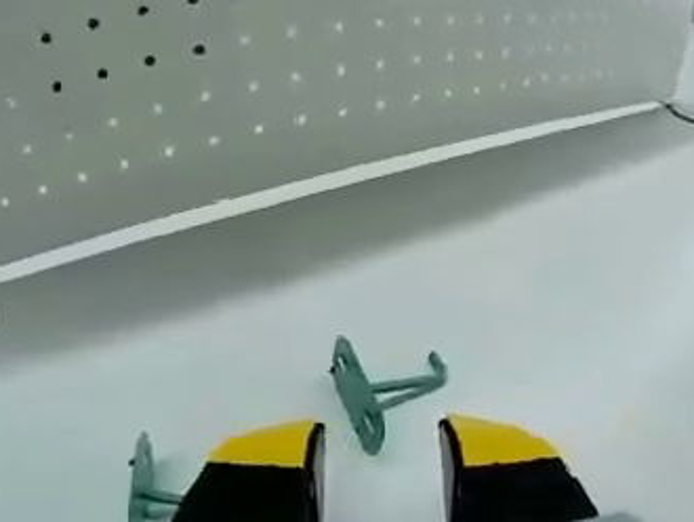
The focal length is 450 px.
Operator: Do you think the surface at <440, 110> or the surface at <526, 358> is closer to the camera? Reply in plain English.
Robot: It looks like the surface at <526, 358> is nearer.
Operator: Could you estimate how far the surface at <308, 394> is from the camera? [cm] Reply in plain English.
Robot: About 17 cm.
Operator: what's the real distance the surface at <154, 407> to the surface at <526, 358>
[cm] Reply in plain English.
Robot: approx 15 cm
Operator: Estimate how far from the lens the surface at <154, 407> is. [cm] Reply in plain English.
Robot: Its depth is about 16 cm.
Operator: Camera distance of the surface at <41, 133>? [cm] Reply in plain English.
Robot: It's 18 cm away.
